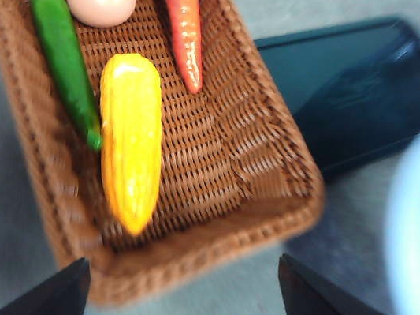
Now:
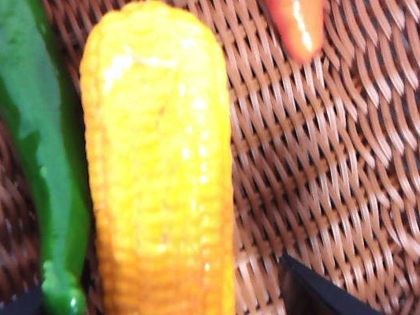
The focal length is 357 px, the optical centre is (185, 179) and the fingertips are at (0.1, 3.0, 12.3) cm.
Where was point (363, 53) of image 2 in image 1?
[218, 91]
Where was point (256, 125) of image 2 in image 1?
[173, 117]
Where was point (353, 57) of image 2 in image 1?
[215, 93]
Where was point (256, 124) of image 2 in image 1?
[173, 117]
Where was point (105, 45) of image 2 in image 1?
[115, 63]
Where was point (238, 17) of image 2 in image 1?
[166, 73]
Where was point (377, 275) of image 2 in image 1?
[230, 191]
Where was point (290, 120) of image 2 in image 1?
[189, 118]
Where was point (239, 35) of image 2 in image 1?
[166, 81]
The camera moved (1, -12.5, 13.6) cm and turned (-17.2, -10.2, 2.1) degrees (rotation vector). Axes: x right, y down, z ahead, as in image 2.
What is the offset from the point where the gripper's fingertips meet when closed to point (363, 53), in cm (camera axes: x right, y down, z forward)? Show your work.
Match in image 1: (218, 91)
Lens distortion: small
With the camera's turn undone = (218, 91) rotated by (17.2, 10.2, -2.1) degrees = (288, -45)
Disparity in y = -45 − 53 = -98 px
Pixels from centre = -45 − 179 = -224 px
Depth = (focal length × move down − pixels from centre × move ahead) ÷ disparity = (357 × (-12.5) − (-224) × 13.6) ÷ (-98) = (-4462.5 − (-3046.4)) ÷ (-98) = -1416.1 ÷ (-98) = 14.4 cm
Right of the camera = (x − centre x) × depth ÷ focal length = (363 − 185) × 14.4 ÷ 357 = 7.2 cm
Down from the camera = (y − centre y) × depth ÷ focal length = (53 − 179) × 14.4 ÷ 357 = -5.1 cm
From the fingertips = (right, down, depth) − fingertips = (7.2, -5.1, 14.4) − (0.1, 3.0, 12.3) = (7.1, -8.1, 2.1) cm
Between the fingers? no
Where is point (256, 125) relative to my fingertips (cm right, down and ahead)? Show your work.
Match in image 1: (173, 117)
Lens distortion: small
With the camera's turn undone = (173, 117) rotated by (17.2, 10.2, -2.1) degrees = (235, -6)
Disparity in y = -6 − 125 = -131 px
Pixels from centre = -6 − 179 = -185 px
Depth = (focal length × move down − pixels from centre × move ahead) ÷ disparity = (357 × (-12.5) − (-185) × 13.6) ÷ (-131) = (-4462.5 − (-2516)) ÷ (-131) = -1946.5 ÷ (-131) = 14.9 cm
Right of the camera = (x − centre x) × depth ÷ focal length = (256 − 185) × 14.9 ÷ 357 = 3.0 cm
Down from the camera = (y − centre y) × depth ÷ focal length = (125 − 179) × 14.9 ÷ 357 = -2.3 cm
From the fingertips = (right, down, depth) − fingertips = (3.0, -2.3, 14.9) − (0.1, 3.0, 12.3) = (2.9, -5.3, 2.6) cm
Between the fingers? no
